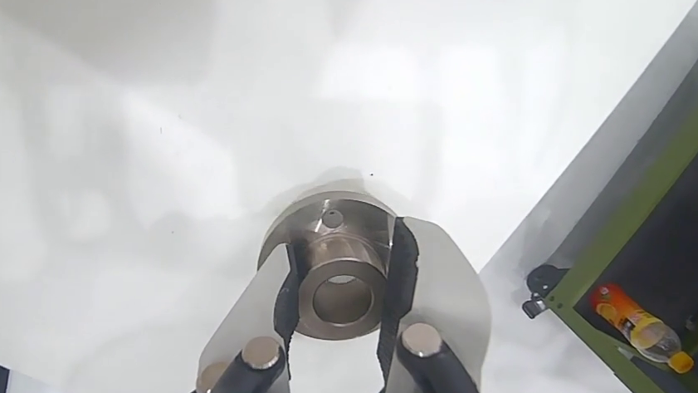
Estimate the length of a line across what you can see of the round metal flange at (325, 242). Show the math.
Physical size ≈ 4.7 cm
Endpoints: (313, 337), (332, 191)
Size in the image = √((332 − 313)² + (337 − 191)²) = 147 px
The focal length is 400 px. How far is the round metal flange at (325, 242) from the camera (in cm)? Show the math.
Depth = focal length × physical size ÷ size in the image = 400 × 4.7 ÷ 147 = 12.8 cm
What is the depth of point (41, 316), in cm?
15.3
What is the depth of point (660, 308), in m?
0.77
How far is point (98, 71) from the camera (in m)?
0.12
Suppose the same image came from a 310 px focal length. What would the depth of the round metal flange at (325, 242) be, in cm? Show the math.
Depth = focal length × physical size ÷ size in the image = 310 × 4.7 ÷ 147 = 9.9 cm
